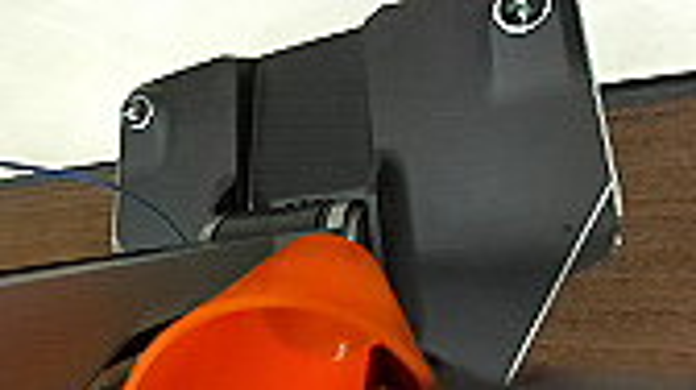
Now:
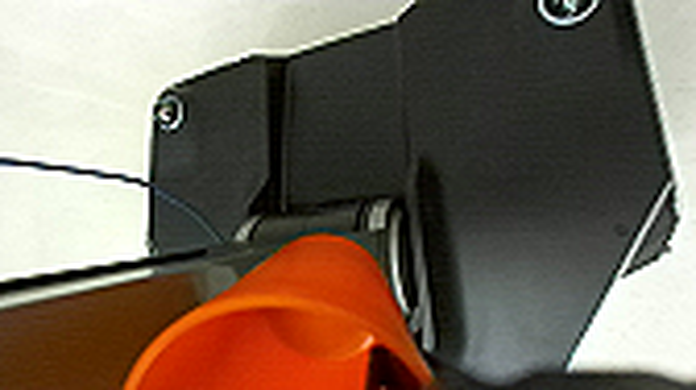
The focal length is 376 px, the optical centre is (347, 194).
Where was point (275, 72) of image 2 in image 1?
[245, 73]
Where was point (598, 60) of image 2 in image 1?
[547, 67]
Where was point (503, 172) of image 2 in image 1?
[459, 173]
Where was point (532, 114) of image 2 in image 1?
[486, 117]
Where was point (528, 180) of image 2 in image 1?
[482, 181]
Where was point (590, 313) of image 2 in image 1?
[536, 309]
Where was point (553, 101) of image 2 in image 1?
[506, 106]
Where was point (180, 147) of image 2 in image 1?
[147, 147]
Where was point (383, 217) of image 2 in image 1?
[341, 217]
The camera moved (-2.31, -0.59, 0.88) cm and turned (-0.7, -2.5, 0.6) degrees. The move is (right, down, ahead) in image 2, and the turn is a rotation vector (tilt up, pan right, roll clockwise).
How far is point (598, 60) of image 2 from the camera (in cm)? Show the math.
Match in image 1: (547, 67)
Lens distortion: small
With the camera's turn undone = (547, 67) rotated by (0.7, 2.5, -0.6) degrees = (568, 56)
Shift in x = 568 - 598 = -30 px
Pixels from centre = 568 - 347 = 221 px
Depth = (focal length * move right - pixels from centre * move ahead) / shift = (376 * (-2.31) - 221 * 0.88) / (-30) = (-868.56 - 194.48) / (-30) = -1063.04 / (-30) = 35.4 cm
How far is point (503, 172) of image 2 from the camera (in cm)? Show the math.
Match in image 1: (459, 173)
Lens distortion: small
With the camera's turn undone = (459, 173) rotated by (0.7, 2.5, -0.6) degrees = (477, 167)
Shift in x = 477 - 503 = -26 px
Pixels from centre = 477 - 347 = 130 px
Depth = (focal length * move right - pixels from centre * move ahead) / shift = (376 * (-2.31) - 130 * 0.88) / (-26) = (-868.56 - 114.4) / (-26) = -982.96 / (-26) = 37.8 cm
